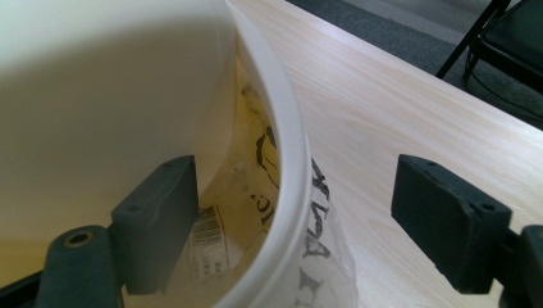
As far as I can tell, the spot at pixel column 199, row 234 is 196 mm from the camera.
From where the picture was taken, the spot at pixel column 327, row 78 is about 304 mm away.
The Euclidean distance from the spot at pixel column 327, row 78 to the spot at pixel column 145, row 191 measures 266 mm.
With the spot at pixel column 236, row 235 set to zero depth, the spot at pixel column 322, row 123 sits at 78 mm.
As the crow flies, the spot at pixel column 332, row 77 to the spot at pixel column 199, row 234 is 212 mm.
The z-distance from the camera to the spot at pixel column 509, row 168 is 245 mm.
The distance from the spot at pixel column 509, row 168 to the spot at pixel column 322, row 123 is 169 mm.
From where the picture was taken, the spot at pixel column 332, row 77 is about 304 mm away.
